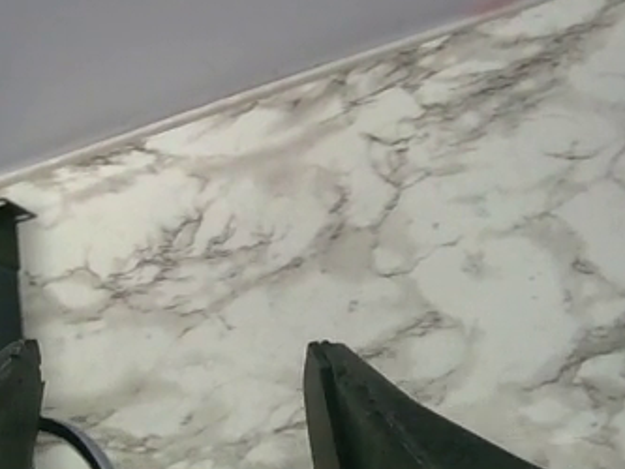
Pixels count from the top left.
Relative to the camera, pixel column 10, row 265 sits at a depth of 0.533 m.
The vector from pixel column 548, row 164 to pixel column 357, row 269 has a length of 0.134 m.
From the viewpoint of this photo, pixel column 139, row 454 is 0.482 m away.
